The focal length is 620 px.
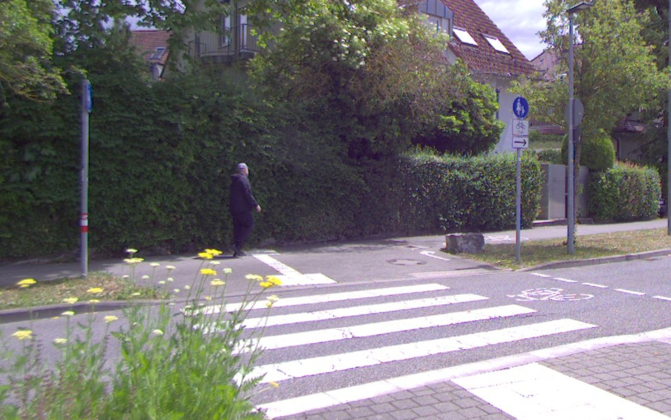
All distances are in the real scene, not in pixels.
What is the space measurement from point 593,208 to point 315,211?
13294 mm

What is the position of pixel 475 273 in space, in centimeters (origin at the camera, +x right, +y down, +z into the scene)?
(232, 101, 1014)

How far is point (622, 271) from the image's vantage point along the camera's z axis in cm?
994

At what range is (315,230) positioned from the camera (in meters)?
14.9

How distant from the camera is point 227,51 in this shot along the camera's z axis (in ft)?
76.2

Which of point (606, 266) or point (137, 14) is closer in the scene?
point (606, 266)

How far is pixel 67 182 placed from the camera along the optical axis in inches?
444

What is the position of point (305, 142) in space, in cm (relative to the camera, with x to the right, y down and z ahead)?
(-64, -147, 1418)

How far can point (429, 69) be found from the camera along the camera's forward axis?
14686 millimetres

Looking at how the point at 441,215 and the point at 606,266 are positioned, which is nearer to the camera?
the point at 606,266

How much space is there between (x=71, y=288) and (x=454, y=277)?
5.31m

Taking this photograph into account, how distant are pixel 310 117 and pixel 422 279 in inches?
236

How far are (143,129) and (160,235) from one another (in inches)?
80.3

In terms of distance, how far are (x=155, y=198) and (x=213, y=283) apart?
400 centimetres

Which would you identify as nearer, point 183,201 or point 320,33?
point 183,201

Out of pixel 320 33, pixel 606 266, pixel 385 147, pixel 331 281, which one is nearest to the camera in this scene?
pixel 331 281

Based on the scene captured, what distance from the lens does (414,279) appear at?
9542 mm

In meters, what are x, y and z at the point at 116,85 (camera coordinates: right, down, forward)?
(-3.81, -2.12, 11.54)

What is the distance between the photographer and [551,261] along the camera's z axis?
11.3 m

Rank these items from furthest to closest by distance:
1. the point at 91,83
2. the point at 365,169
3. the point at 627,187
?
the point at 627,187
the point at 365,169
the point at 91,83

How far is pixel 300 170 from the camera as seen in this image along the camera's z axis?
14.4 metres

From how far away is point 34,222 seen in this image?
11238 mm

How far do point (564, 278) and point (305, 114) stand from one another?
7378 millimetres
